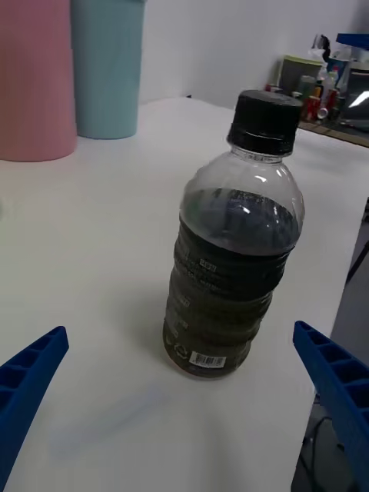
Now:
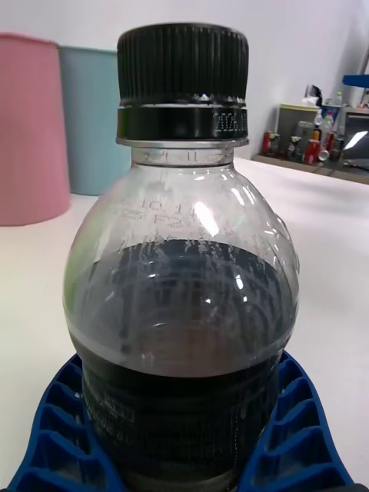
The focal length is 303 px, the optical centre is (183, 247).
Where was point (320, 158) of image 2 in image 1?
[319, 116]
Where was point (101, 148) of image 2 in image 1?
[106, 94]
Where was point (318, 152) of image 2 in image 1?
[318, 109]
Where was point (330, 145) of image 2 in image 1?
[331, 103]
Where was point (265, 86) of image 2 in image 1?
[270, 34]
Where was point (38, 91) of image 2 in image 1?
[50, 35]
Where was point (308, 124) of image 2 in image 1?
[311, 78]
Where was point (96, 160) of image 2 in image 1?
[100, 105]
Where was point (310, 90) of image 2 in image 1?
[319, 40]
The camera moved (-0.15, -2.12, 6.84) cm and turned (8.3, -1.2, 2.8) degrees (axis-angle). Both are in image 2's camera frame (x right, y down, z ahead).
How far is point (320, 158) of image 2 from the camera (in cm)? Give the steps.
Match in image 1: (319, 116)
Lens distortion: small
With the camera's turn undone = (319, 116) rotated by (-8.3, 1.2, -2.8) degrees = (314, 158)
Parallax in x = 314 - 320 = -6 px, too small to triangulate
Depth: about 159.2 cm
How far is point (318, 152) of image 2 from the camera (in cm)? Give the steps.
Match in image 1: (318, 109)
Lens distortion: small
With the camera's turn undone = (318, 109) rotated by (-8.3, 1.2, -2.8) degrees = (313, 152)
Parallax in x = 313 - 318 = -5 px, too small to triangulate
Depth: about 156.8 cm
